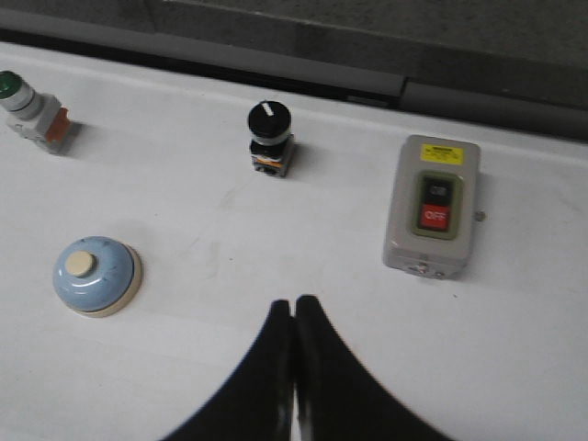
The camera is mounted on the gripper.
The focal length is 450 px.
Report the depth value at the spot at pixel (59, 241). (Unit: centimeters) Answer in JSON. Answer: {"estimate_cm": 38.6}
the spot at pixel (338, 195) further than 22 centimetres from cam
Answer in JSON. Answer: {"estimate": true}
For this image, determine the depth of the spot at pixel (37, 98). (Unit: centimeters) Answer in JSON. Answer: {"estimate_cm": 37.6}
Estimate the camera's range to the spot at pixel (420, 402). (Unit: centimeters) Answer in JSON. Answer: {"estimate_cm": 32.8}
